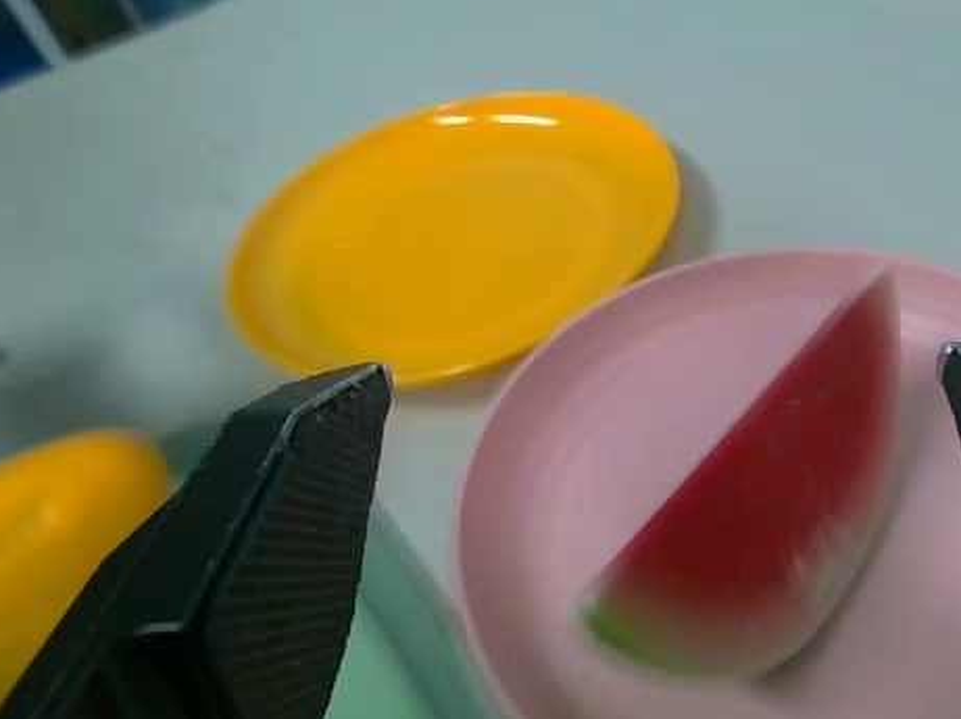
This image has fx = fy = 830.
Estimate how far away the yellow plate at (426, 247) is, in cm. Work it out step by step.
Physical size ≈ 19.3 cm
Edges: (232, 312), (675, 165)
Size in pixels = √((675 − 232)² + (312 − 165)²) = 467 px
Depth = focal length × physical size ÷ size in pixels = 830 × 19.3 ÷ 467 = 34.3 cm
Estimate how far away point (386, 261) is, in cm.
36.3
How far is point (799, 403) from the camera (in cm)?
18.8
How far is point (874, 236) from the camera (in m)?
0.32
